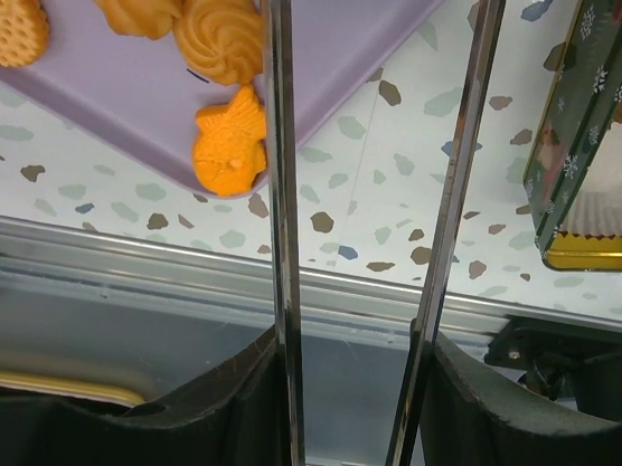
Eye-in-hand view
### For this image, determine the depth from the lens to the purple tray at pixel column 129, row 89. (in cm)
20.8cm

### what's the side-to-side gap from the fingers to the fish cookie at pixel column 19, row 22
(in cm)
13.4cm left

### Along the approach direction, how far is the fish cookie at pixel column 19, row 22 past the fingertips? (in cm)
10.8cm

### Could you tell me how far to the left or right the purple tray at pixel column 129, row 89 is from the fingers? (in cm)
10.8cm left

